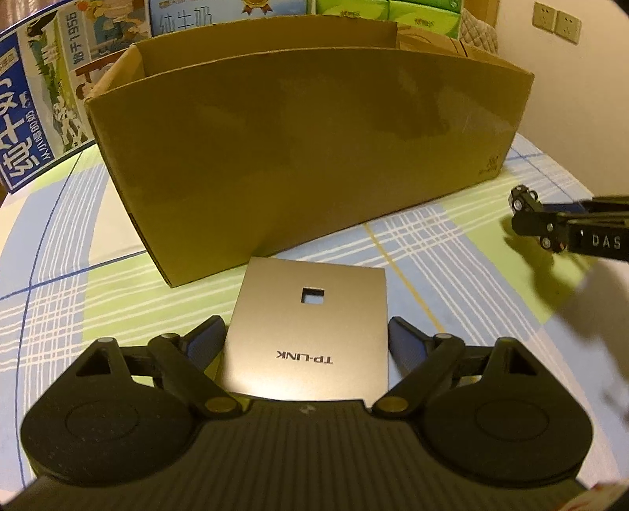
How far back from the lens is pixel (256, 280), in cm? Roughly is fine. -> 17
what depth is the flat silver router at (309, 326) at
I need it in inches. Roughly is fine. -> 6
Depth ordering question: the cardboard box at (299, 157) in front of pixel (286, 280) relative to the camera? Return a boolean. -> True
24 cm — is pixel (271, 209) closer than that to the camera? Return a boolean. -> True
